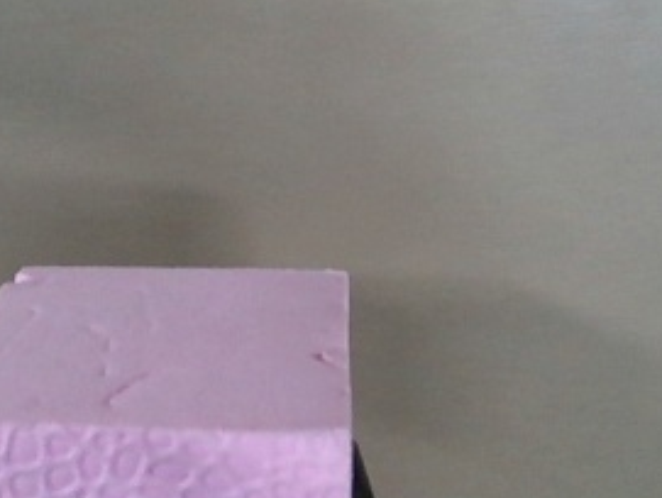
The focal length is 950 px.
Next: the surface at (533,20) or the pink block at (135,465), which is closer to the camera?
the pink block at (135,465)
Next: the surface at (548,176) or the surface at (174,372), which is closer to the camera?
the surface at (174,372)
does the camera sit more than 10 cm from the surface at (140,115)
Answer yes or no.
yes
